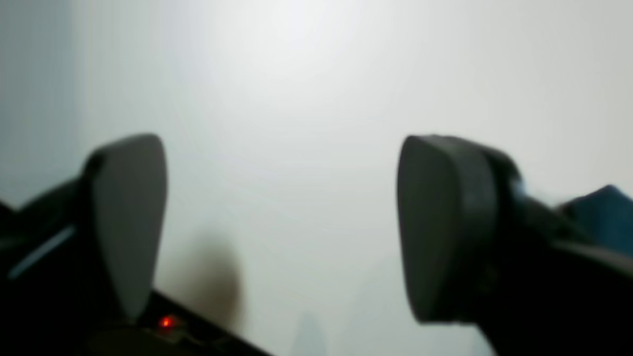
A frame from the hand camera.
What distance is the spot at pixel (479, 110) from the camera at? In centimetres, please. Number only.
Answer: 22.0
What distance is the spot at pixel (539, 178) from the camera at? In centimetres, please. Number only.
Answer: 23.5
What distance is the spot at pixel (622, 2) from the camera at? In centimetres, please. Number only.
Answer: 26.8
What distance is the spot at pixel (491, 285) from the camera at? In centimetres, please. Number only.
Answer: 8.0
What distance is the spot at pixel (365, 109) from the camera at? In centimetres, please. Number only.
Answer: 19.5
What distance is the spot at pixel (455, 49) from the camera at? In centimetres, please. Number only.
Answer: 21.6
